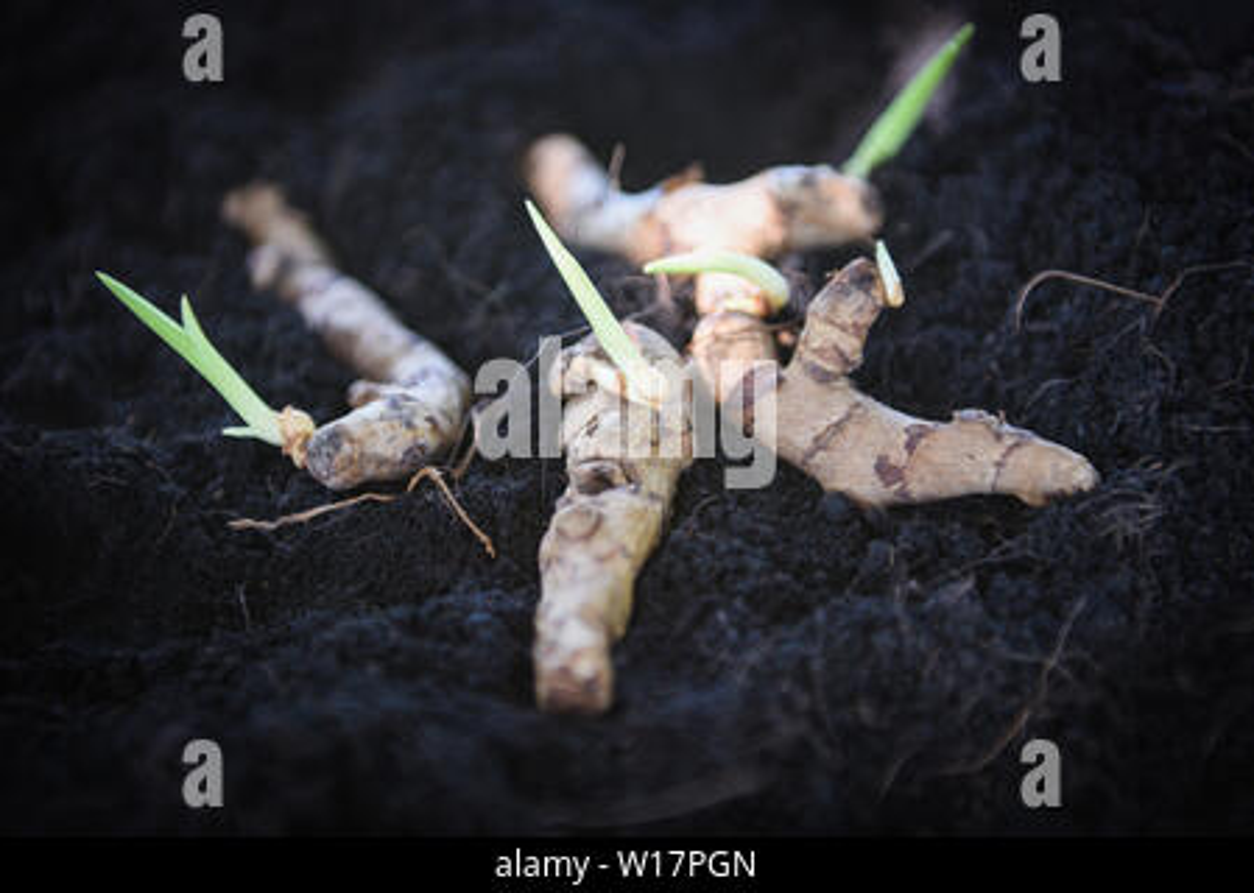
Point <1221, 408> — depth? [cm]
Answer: About 25.2 cm.
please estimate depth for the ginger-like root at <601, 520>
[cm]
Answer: About 23.9 cm.
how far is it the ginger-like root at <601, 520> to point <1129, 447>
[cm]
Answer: About 9.8 cm.
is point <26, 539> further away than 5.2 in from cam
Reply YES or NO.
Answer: YES.
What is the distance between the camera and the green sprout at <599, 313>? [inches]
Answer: About 9.9 in.
